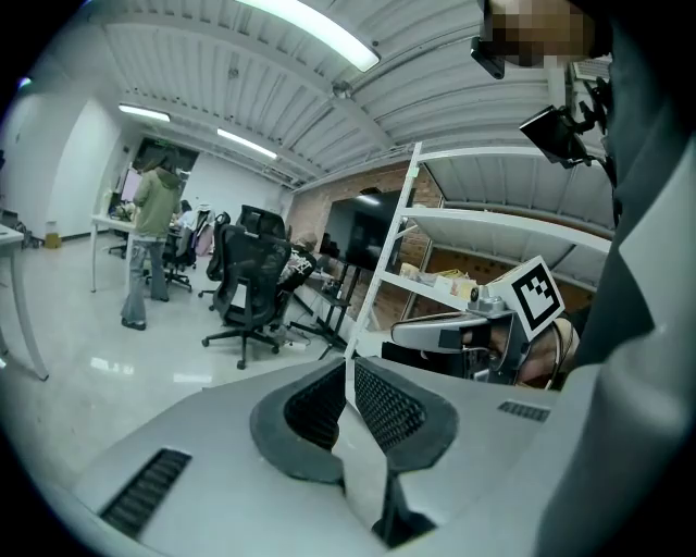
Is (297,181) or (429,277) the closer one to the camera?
(429,277)

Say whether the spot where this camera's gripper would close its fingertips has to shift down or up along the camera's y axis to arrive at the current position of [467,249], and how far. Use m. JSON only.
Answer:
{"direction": "up", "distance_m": 0.281}

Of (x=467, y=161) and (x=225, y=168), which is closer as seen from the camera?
(x=467, y=161)

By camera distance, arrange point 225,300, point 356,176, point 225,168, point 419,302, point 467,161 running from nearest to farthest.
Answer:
1. point 467,161
2. point 225,300
3. point 419,302
4. point 356,176
5. point 225,168

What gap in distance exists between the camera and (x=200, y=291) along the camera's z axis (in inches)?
72.79

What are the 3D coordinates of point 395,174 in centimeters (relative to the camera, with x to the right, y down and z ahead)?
(61.6, -140.0, 197.5)

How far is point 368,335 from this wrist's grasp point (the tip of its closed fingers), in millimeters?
1010

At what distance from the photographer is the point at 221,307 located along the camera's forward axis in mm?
1001

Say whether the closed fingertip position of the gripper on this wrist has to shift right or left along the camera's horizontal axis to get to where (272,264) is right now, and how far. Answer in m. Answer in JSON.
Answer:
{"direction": "left", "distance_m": 0.535}

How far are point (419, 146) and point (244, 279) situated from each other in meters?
1.553

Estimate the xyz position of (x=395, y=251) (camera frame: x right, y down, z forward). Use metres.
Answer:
(0.339, -0.192, 1.191)

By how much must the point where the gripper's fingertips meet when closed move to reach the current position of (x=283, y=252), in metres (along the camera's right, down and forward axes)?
(-0.445, -0.216, 0.920)

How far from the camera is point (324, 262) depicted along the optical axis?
240.1 cm

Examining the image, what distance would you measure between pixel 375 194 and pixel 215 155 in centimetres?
458.7

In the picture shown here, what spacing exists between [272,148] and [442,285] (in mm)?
3899

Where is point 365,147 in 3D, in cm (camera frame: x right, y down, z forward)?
(26.9, -218.0, 231.8)

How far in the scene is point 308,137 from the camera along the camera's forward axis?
242.4 centimetres

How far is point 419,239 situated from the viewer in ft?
5.197

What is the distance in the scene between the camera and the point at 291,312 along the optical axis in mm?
2452

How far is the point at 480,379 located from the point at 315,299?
8.605 ft

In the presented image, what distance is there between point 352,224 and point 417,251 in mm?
722

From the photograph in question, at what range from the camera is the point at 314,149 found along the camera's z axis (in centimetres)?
276.3

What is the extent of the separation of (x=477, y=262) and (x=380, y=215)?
0.924 m

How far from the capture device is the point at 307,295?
2.865 m

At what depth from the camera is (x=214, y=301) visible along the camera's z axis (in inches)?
39.97

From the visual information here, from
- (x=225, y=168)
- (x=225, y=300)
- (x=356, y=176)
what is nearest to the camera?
(x=225, y=300)
